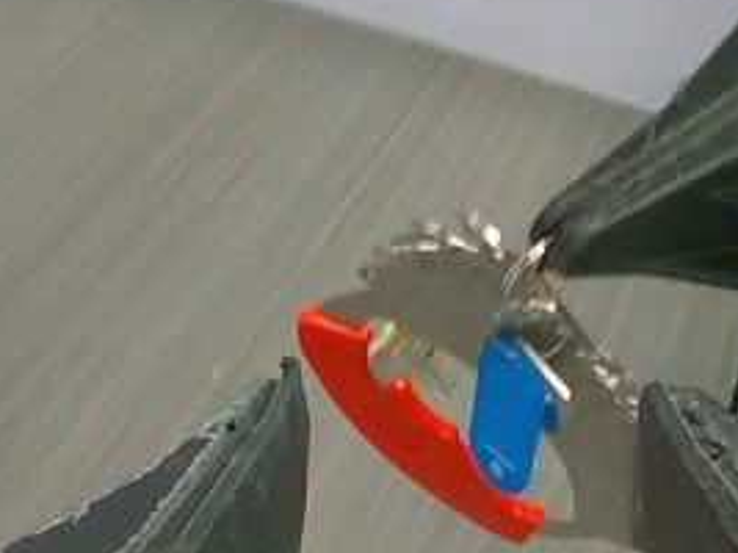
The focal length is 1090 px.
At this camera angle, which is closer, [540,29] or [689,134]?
[689,134]

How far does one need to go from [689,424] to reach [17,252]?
658mm

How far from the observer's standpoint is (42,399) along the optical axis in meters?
0.643

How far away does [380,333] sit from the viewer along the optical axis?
28.0cm

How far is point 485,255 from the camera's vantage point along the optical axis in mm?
246

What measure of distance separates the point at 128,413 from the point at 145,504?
0.551m

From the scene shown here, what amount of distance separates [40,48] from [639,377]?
53.4cm

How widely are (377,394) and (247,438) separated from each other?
0.176 m

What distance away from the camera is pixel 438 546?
1.892 feet

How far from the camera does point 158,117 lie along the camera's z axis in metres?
0.821

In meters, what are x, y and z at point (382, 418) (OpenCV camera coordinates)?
(0.004, 0.039, 0.298)

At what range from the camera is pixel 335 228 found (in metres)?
0.744

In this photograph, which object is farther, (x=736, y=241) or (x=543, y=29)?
(x=543, y=29)

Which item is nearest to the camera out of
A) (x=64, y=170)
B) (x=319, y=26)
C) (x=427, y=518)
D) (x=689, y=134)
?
(x=689, y=134)

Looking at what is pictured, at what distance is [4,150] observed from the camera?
793mm

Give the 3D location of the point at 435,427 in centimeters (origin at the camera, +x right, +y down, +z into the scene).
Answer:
(1.8, 4.0, 29.0)

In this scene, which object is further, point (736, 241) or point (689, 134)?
point (736, 241)

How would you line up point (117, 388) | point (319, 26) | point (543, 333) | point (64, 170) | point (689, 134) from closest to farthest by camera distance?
point (689, 134) → point (543, 333) → point (117, 388) → point (64, 170) → point (319, 26)

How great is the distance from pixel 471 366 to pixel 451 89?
610mm

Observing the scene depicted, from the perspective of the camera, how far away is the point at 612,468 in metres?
0.262

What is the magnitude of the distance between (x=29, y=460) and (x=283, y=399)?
517mm

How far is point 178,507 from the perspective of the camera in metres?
0.099

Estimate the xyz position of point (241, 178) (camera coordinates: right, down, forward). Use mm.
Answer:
(-87, -69, 776)
